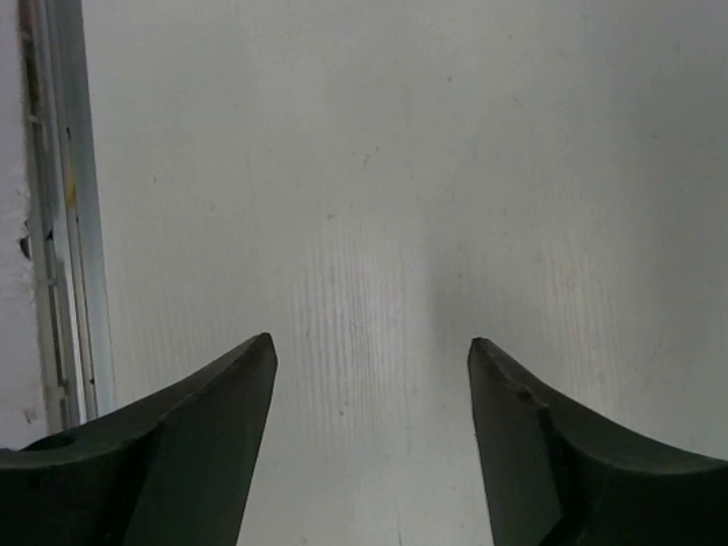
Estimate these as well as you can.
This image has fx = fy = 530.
Q1. is the camera less than 40 cm away from the spot at pixel 444,280
Return a boolean.
A1. true

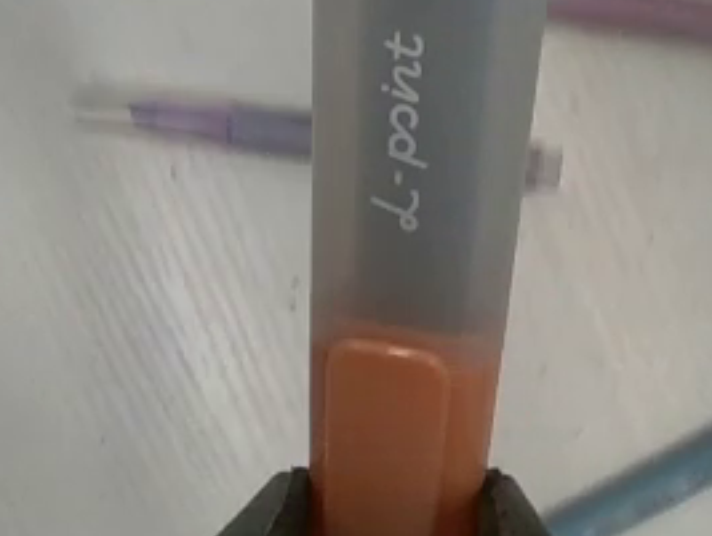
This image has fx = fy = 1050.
Q2. is the camera less than 8 cm away from the spot at pixel 361,28
Return a boolean.
A2. false

